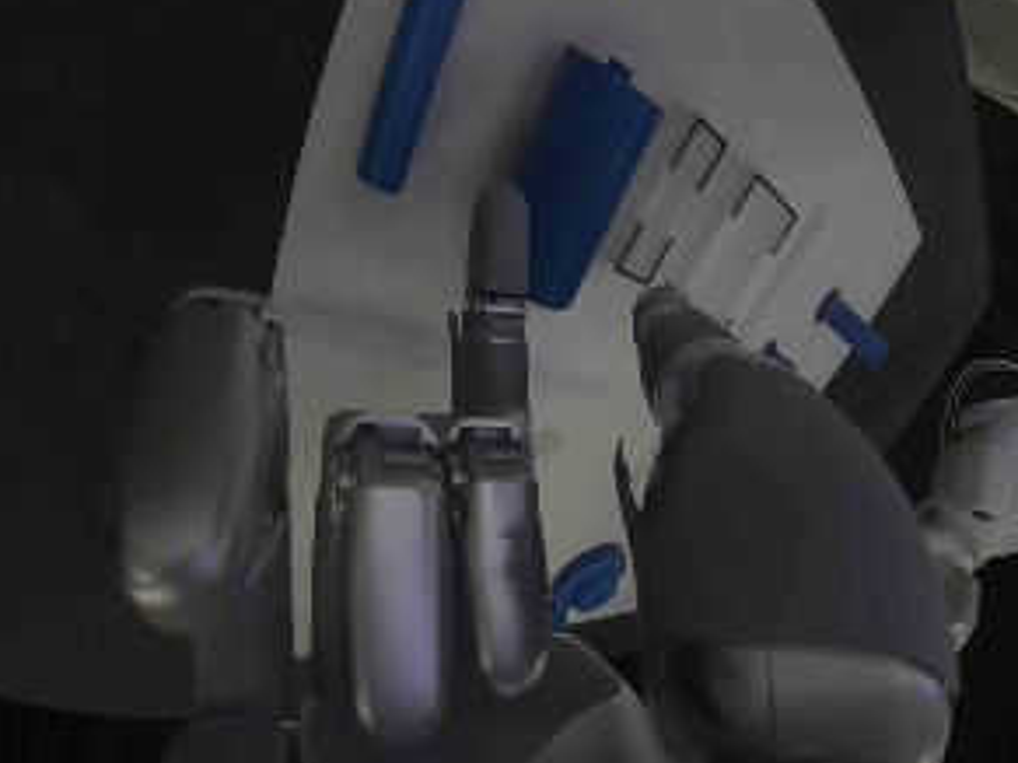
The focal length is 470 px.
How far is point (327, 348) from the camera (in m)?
0.157
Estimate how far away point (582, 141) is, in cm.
12.3
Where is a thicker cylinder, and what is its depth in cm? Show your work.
Position in the image: (589, 159)
Opposite edges: (519, 155), (617, 201)
Apparent size = sqrt((617 - 519)**2 + (201 - 155)**2) = 108 px
Physical size ~ 3.1 cm
Distance = focal length * physical size / apparent size = 470 * 3.1 / 108 = 13.5 cm
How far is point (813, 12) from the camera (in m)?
0.156
